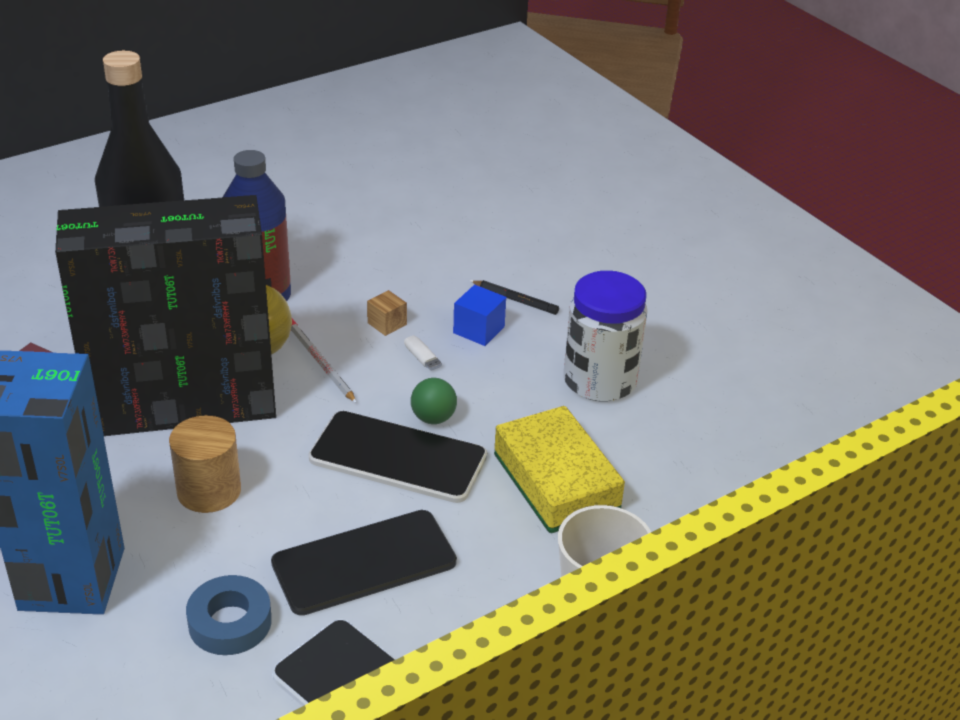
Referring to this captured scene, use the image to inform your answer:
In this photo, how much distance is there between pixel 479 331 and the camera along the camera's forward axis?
134.2cm

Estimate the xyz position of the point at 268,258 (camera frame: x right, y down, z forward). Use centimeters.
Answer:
(-20.8, -10.0, 134.4)

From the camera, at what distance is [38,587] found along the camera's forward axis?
1.051m

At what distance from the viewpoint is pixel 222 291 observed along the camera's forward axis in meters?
1.155

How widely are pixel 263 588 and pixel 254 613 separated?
0.084ft

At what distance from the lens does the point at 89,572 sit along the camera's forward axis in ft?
3.409

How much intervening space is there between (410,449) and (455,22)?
836 mm

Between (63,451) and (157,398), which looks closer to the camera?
(63,451)

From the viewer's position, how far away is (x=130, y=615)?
107.1cm

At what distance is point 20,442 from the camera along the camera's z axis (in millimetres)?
956

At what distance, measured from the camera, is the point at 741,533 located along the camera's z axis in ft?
1.984

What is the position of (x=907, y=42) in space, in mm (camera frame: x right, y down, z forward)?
(1224, -909, 3911)

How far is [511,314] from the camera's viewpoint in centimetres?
139.2

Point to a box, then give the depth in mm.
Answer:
[55,486], 982 mm

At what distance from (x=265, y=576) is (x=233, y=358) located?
0.205 meters

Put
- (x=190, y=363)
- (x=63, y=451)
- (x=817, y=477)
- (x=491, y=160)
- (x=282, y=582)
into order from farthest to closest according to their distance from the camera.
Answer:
(x=491, y=160), (x=190, y=363), (x=282, y=582), (x=63, y=451), (x=817, y=477)

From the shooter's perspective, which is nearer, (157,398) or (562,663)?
(562,663)

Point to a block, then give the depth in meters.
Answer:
(479, 315), 1.330 meters

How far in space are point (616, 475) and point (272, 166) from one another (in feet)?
2.136
